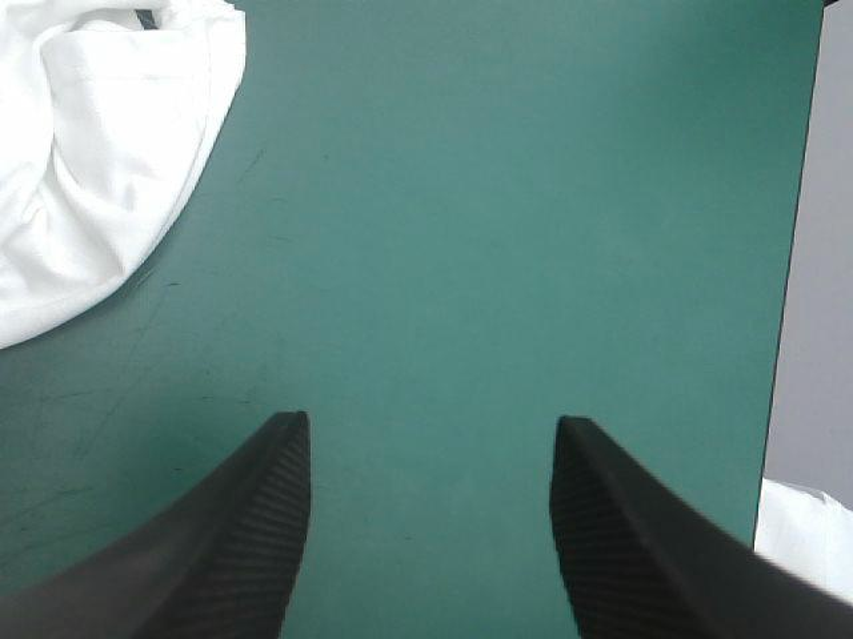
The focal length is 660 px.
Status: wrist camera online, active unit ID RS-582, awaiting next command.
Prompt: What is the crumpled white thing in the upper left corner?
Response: A piece of white fabric

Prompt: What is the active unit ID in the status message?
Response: RS-582

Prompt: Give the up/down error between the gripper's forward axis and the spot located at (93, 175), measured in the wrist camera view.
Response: up by 0.010 m

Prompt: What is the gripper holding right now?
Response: Nothing

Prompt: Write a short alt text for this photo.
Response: An open gripper over a green surface with white fabric at the upper left.

